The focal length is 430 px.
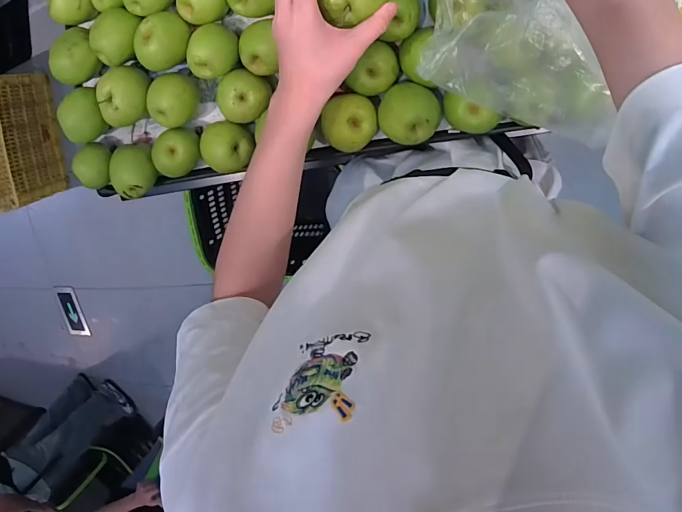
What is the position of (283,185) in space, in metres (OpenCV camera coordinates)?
(-0.058, -0.071, 0.420)

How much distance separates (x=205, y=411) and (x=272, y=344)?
0.074 metres

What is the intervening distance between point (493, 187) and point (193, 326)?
0.333 meters

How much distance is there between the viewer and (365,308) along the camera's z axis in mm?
323

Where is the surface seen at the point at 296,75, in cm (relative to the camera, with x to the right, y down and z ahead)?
(-4.0, -16.5, 36.4)

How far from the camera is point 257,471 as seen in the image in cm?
23.9

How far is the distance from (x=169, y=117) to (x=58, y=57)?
8.42 inches

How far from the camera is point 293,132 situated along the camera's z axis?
0.392 metres

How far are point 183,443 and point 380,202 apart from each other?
29.2cm

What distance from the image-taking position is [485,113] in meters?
0.474

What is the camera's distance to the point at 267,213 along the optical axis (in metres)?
0.426

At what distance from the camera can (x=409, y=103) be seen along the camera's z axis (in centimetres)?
48.0

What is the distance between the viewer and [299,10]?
327 millimetres

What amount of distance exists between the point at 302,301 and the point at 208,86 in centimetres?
38.2

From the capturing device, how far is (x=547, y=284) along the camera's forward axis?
0.239m

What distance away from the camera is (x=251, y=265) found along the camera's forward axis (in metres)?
0.438

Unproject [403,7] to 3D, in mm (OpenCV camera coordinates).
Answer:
(75, -278, 419)
